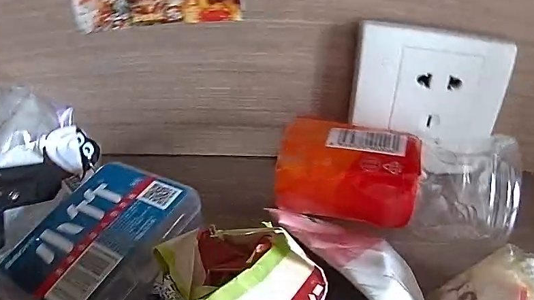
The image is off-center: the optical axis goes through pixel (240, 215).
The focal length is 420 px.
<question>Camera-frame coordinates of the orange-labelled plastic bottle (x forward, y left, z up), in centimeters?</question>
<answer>(15.5, -3.5, 1.4)</answer>
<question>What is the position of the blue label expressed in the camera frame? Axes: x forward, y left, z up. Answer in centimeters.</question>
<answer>(16.7, 5.0, -0.1)</answer>
